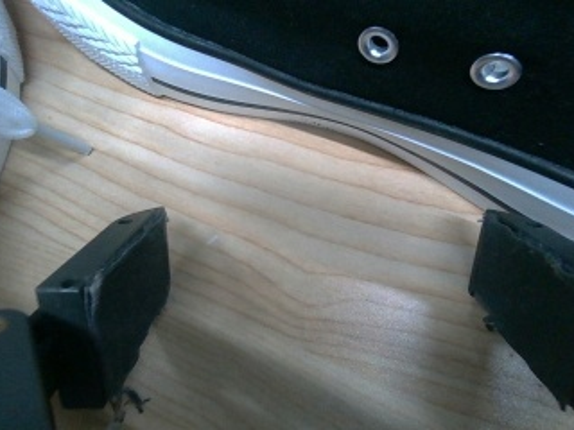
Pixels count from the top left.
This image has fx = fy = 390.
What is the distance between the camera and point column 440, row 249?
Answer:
Depth: 11.1 cm.
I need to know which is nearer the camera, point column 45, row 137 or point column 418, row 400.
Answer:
Should be point column 418, row 400.
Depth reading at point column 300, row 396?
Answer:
10.0 cm from the camera.
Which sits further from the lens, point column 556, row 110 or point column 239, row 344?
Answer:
Point column 239, row 344, it's more distant.
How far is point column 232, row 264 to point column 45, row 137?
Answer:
I get 7.4 cm.
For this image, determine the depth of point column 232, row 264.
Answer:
The depth is 11.1 cm.
